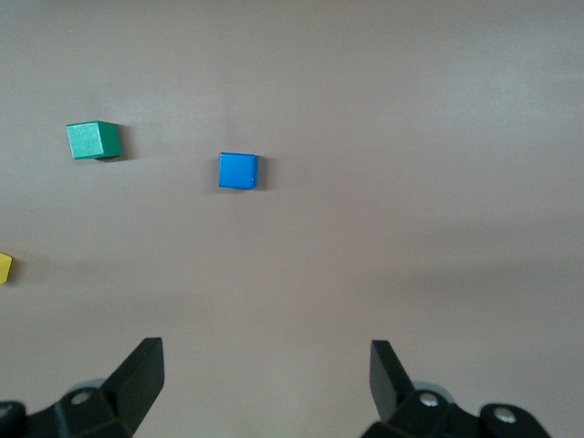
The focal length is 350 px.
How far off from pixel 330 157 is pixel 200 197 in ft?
0.707

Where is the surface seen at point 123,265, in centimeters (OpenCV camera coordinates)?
(-28.6, 7.5, 58.8)

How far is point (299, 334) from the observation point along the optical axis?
1.945ft

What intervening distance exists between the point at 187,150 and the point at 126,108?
114 millimetres

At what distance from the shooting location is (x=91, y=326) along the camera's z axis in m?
0.609

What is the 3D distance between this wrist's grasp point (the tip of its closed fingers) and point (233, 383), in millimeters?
512

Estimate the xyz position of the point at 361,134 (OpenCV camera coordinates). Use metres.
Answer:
(0.102, -0.130, 0.536)

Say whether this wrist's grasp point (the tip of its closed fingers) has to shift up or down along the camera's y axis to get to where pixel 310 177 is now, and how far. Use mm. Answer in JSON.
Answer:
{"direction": "up", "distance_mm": 127}

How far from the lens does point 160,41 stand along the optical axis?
1.730ft

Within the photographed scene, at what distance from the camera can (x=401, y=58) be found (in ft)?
1.691

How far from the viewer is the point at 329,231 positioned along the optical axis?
1.845ft

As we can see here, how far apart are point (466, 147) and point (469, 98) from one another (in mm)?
72

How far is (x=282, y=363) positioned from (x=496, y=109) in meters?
0.528

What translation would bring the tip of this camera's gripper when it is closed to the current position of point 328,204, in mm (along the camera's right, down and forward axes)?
(65, -84, 392)

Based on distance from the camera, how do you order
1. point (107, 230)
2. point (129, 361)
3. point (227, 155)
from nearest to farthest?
point (129, 361) → point (227, 155) → point (107, 230)

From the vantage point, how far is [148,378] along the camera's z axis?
0.136 meters

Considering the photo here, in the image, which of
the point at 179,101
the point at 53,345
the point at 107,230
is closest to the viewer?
the point at 179,101

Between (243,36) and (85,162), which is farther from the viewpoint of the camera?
(85,162)

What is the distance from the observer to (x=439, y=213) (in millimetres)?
549

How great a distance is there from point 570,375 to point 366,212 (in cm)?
44.1

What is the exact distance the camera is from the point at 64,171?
0.567 metres

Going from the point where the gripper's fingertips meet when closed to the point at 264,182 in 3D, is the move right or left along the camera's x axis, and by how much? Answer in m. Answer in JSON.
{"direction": "left", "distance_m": 0.036}

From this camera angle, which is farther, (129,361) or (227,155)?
(227,155)

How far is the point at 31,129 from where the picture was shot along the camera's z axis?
558mm

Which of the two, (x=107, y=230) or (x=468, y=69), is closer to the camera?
(x=468, y=69)

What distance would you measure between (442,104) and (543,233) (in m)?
0.258

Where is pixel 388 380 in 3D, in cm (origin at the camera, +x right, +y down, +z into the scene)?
(3.2, 5.4, 11.8)
